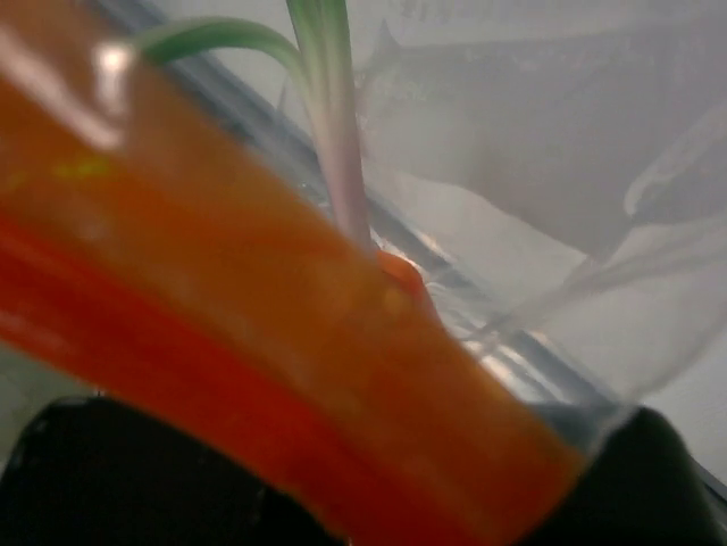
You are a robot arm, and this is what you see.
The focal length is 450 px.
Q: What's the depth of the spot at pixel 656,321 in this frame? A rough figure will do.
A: 30 cm
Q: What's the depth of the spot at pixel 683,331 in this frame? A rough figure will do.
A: 29 cm
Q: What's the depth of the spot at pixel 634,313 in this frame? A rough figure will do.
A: 30 cm
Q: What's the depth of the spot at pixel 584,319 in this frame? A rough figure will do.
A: 32 cm
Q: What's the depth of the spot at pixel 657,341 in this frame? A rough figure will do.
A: 30 cm
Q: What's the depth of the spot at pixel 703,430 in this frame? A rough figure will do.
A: 32 cm
